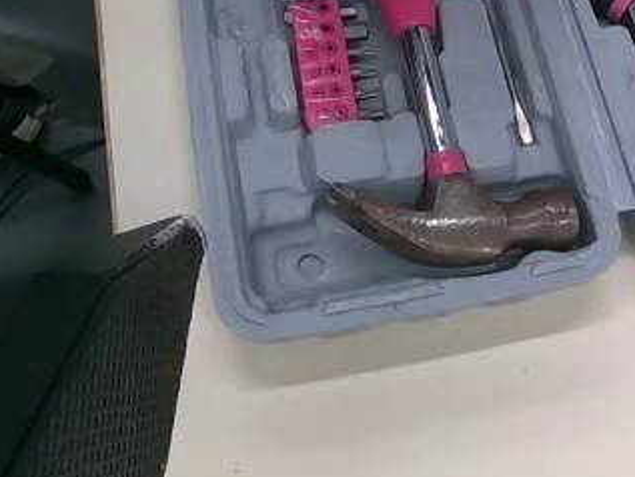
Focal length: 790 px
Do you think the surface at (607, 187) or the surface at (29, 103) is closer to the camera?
Between the surface at (607, 187) and the surface at (29, 103), the one closer to the camera is the surface at (607, 187).

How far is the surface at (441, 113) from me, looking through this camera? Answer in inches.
Along the camera's viewing axis, the surface at (441, 113) is 9.8 inches out.

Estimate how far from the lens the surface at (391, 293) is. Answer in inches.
Along the camera's viewing axis, the surface at (391, 293) is 9.0 inches out.

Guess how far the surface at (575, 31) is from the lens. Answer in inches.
The distance between the camera and the surface at (575, 31) comes out to 10.0 inches.

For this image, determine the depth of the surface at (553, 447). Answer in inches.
The distance between the lens and the surface at (553, 447) is 9.0 inches.

